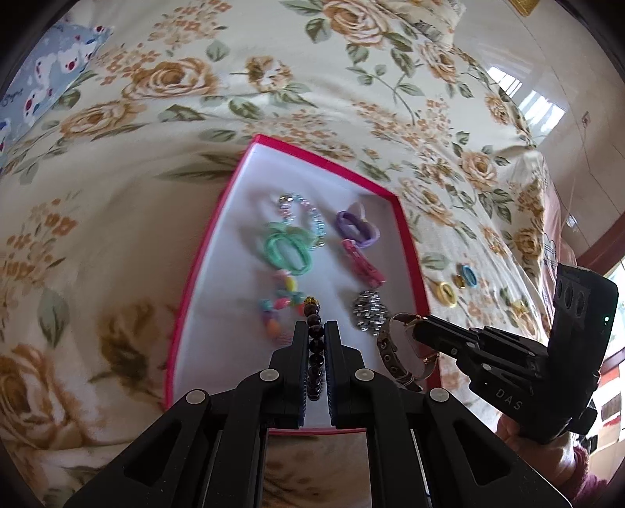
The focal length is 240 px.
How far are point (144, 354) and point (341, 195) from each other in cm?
27.5

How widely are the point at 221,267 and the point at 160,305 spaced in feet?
0.189

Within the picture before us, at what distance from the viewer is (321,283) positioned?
0.709 feet

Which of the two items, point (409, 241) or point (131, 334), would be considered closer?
point (131, 334)

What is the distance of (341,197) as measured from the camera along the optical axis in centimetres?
29.9

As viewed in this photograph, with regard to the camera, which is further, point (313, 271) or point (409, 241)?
point (409, 241)

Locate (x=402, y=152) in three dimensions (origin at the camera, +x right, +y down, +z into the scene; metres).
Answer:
(0.198, -0.265, 0.488)

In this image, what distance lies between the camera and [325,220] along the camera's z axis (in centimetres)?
26.3

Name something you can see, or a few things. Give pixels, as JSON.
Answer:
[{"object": "green hair tie", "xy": [287, 250]}]

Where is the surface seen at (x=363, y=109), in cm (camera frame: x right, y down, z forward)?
(11.0, -36.9, 46.8)

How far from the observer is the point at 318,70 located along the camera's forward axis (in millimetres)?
376

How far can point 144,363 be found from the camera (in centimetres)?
12.1

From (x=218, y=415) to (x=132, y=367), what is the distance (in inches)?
4.23

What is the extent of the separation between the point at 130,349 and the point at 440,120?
2.503 feet

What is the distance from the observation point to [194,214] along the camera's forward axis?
0.629 feet

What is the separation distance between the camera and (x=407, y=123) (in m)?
0.503

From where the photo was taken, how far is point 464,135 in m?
0.548

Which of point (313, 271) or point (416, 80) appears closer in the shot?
point (313, 271)
